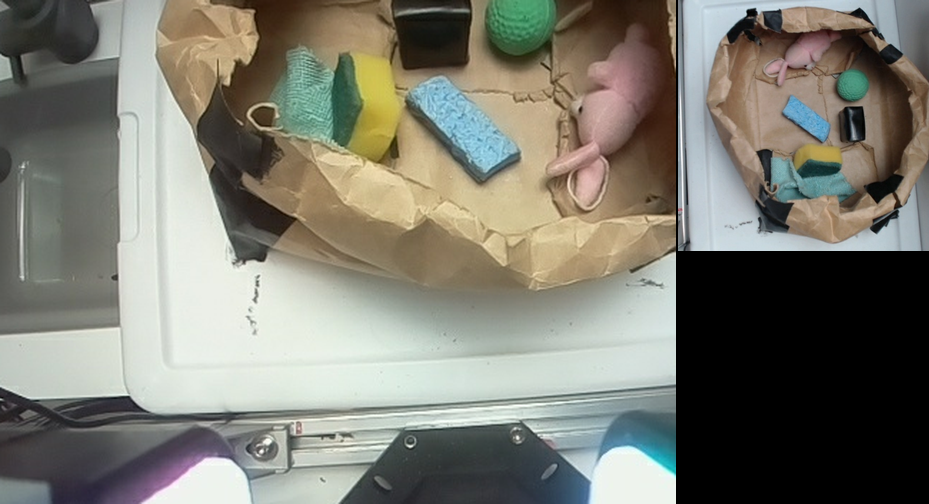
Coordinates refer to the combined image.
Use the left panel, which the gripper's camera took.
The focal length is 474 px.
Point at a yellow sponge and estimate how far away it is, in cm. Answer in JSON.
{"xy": [369, 101], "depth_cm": 24.9}
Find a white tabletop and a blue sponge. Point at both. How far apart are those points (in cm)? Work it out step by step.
White tabletop: at (446, 328), depth ≈ 29.5 cm
Blue sponge: at (463, 128), depth ≈ 27.8 cm
Gap in the image plane ≈ 12.0 cm
Depth gap = 29.5 − 27.8 = 1.7 cm
Straight-line distance = √(gap in the image plane² + depth gap²) = √(12.0² + 1.7²) = 12.1 cm
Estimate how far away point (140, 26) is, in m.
0.309
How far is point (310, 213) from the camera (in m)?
0.189
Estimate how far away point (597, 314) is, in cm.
29.3
